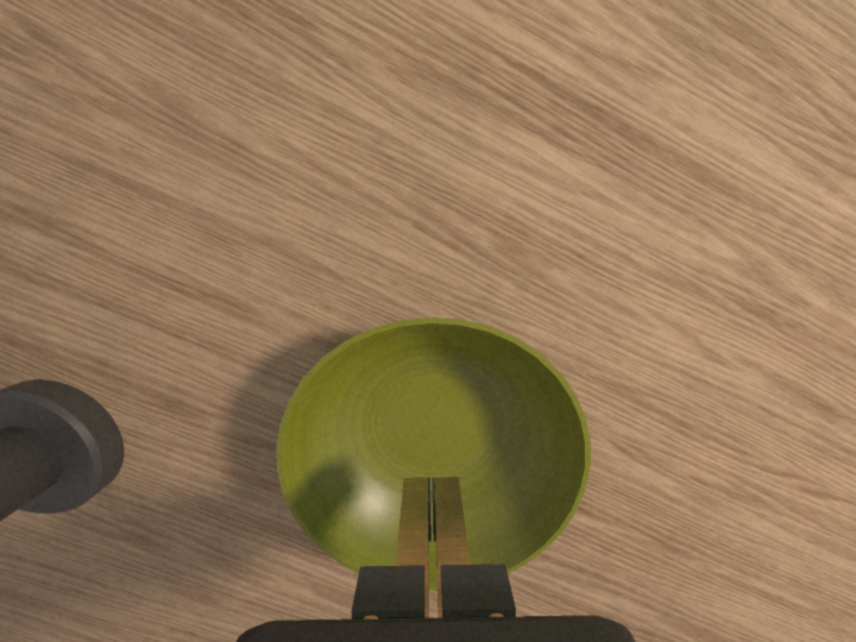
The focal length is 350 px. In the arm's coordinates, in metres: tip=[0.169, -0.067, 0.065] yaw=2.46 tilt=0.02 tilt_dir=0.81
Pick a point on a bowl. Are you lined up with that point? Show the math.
Bowl: at (433, 429)
Going straight down, the gripper lands at: (430, 423)
Gap right in the picture: about 0.002 m
Gap up in the picture: about -0.005 m
Picture right, in the arm's axes = (cos(yaw), sin(yaw)) = (cos(2.46), sin(2.46)) = (-0.777, 0.630)
Picture up, in the arm's axes = (-sin(yaw), cos(yaw)) = (-0.630, -0.777)
Move = gap right * picture right + gap up * picture up = 0.002 * (-0.777, 0.630) + (-0.005) * (-0.630, -0.777) = (0.002, 0.005) m
New position = tip + move = (0.169, -0.067) + (0.002, 0.005) = (0.171, -0.062) m
Distance to move = sqrt(0.002^2 + 0.005^2) = 0.005 m
Lined up (within 0.02 m)? 0.005 < 0.02, so yes
